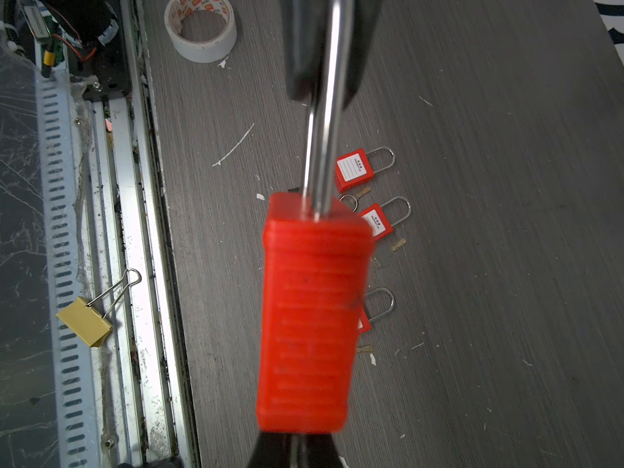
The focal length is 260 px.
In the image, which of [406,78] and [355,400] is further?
[406,78]

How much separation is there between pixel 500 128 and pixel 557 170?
0.312ft

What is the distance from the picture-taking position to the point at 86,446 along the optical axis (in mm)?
257

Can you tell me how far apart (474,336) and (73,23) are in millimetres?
603

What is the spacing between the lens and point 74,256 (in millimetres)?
289

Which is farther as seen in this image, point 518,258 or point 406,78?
point 406,78

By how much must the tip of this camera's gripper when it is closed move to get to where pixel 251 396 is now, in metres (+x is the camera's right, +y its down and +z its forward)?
(-0.061, 0.121, 0.197)

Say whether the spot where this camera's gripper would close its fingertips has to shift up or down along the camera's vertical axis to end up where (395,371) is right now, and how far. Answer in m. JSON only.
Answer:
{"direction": "down", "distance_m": 0.101}

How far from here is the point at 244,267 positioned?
1.038 feet

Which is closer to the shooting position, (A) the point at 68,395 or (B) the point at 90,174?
(A) the point at 68,395

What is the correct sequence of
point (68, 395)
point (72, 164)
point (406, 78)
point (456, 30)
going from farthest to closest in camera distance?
1. point (456, 30)
2. point (406, 78)
3. point (72, 164)
4. point (68, 395)

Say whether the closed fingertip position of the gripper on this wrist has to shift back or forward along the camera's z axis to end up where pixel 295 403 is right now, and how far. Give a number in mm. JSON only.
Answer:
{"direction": "back", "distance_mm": 39}

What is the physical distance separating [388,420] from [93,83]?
0.531 metres

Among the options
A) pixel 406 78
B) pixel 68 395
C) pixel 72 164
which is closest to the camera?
pixel 68 395

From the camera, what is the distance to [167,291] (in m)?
0.300

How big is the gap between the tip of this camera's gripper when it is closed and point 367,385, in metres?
0.253

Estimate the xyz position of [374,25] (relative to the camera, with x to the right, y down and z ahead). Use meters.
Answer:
(0.012, -0.038, 0.052)

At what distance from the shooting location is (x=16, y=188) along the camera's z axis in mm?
294

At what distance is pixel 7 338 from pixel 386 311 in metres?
0.429

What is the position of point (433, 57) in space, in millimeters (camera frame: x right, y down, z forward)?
(180, -246, 407)

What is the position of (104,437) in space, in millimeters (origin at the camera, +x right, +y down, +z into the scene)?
(-218, 200, 259)

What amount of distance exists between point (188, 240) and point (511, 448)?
443 millimetres

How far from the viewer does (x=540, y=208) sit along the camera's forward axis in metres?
0.381

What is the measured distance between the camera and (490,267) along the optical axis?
35.5 cm

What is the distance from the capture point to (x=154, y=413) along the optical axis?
0.274 m

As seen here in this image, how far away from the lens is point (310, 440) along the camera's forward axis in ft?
0.211

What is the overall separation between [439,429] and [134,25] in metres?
0.630
